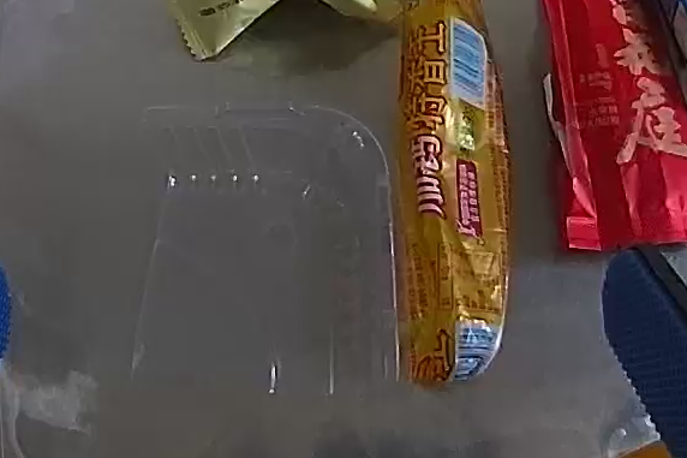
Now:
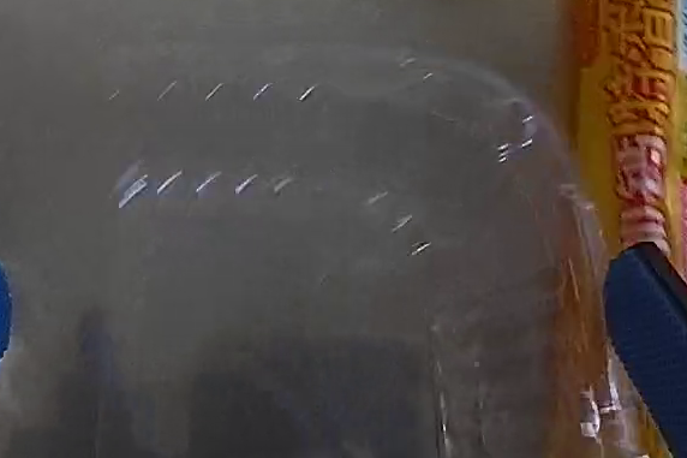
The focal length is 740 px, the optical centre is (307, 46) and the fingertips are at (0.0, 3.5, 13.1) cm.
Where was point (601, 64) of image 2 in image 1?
[403, 97]
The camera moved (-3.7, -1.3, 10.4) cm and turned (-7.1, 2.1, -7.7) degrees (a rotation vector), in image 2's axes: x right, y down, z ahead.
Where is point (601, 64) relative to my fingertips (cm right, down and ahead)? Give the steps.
In image 1: (403, 97)
Lens distortion: significant, but it mostly cancels in the depth
Without the rotation = (403, 97) rotated by (7.1, -2.1, 7.7) degrees = (374, 16)
Parallax in x = 374 − 601 = -227 px
Pixels from centre = 374 − 307 = 67 px
Depth = (focal length × move right − pixels from centre × move ahead) / parallax = (740 × (-3.7) − 67 × 10.4) / (-227) = (-2738 − 696.8) / (-227) = -3434.8 / (-227) = 15.1 cm
Right of the camera ≈ 6.4 cm
Down from the camera ≈ 0.4 cm
Offset = (right, down, depth) − fingertips = (6.4, 0.4, 15.1) − (0.0, 3.5, 13.1) = (6.4, -3.1, 2.0) cm
Between the fingers? no
